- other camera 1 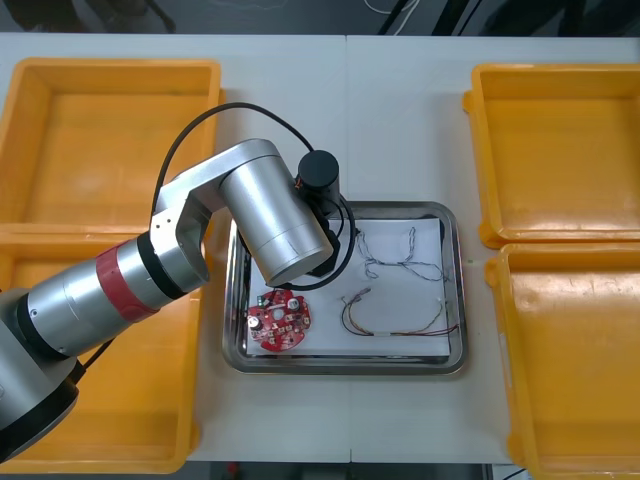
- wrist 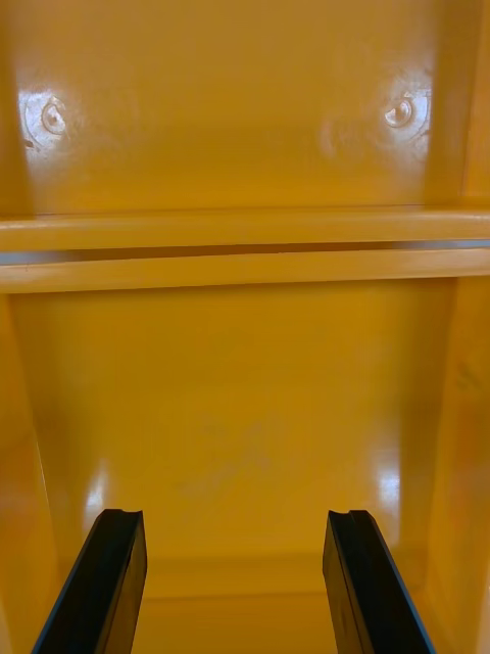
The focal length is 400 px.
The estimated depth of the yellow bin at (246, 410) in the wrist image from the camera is 29.2 cm.
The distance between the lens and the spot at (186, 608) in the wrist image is 32.2 cm.
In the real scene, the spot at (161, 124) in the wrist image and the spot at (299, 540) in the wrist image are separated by 31.9 cm, point to point.
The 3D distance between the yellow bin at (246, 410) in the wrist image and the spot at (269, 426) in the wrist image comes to 2.2 cm.
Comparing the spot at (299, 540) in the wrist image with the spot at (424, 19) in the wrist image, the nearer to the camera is the spot at (424, 19) in the wrist image.
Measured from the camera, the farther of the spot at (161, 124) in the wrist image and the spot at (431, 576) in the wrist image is the spot at (431, 576) in the wrist image.
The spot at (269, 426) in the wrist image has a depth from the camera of 29.6 cm.
